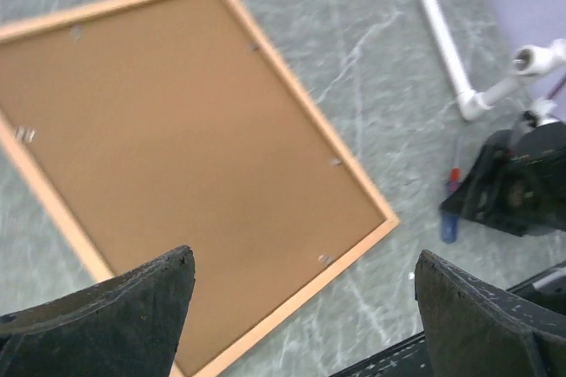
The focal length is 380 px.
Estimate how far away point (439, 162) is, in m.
0.60
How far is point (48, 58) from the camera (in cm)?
42.4
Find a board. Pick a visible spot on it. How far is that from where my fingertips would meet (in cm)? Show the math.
Where the fingertips would meet: at (304, 255), depth ≈ 14.9 cm
Board: at (153, 117), depth ≈ 44.5 cm
Forward = object depth - fingertip depth = 44.5 - 14.9 = 29.6 cm
Right of the fingertips ≈ -19.2 cm
Down from the fingertips ≈ -12.9 cm
Straight-line distance = √(forward² + right² + down²) = √(29.6² + (-19.2)² + (-12.9)²) = 37.6 cm
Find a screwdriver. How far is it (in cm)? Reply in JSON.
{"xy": [449, 219], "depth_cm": 56.7}
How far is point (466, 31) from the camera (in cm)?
72.2
